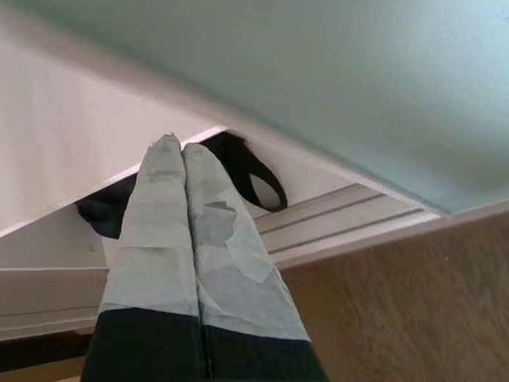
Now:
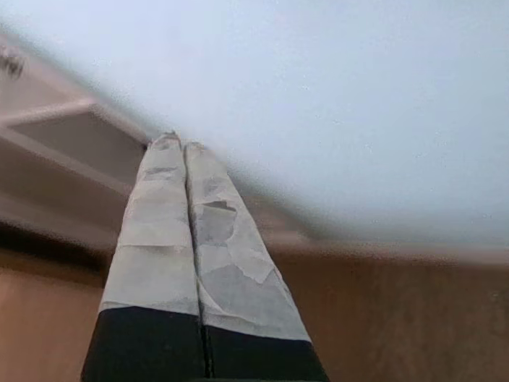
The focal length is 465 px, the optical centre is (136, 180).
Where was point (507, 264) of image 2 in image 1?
[445, 227]
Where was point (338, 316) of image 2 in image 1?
[321, 324]
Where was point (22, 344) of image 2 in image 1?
out of view
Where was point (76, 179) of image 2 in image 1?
[35, 282]
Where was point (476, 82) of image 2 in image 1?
[302, 160]
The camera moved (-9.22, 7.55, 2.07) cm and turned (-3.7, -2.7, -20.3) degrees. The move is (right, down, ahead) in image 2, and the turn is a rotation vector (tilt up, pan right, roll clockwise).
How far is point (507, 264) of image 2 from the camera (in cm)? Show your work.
Match in image 1: (445, 227)
Lens distortion: too large to triangulate
Estimated depth ≈ 72.1 cm
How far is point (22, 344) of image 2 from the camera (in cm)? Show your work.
Match in image 1: out of view, so can't triangulate
Estimated depth ≈ 131.6 cm
